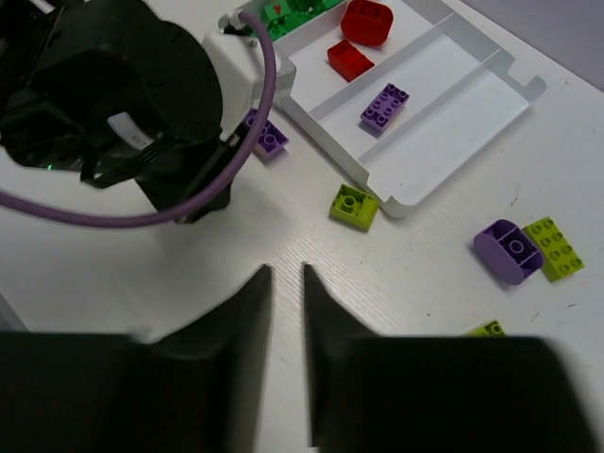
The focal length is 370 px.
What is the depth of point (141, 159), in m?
0.202
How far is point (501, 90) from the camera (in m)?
0.484
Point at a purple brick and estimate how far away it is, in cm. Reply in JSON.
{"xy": [387, 106], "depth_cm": 44.4}
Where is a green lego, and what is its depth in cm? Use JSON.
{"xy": [562, 261], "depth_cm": 38.4}
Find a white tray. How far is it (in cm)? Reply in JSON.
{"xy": [437, 57], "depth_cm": 49.9}
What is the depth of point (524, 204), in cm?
42.8
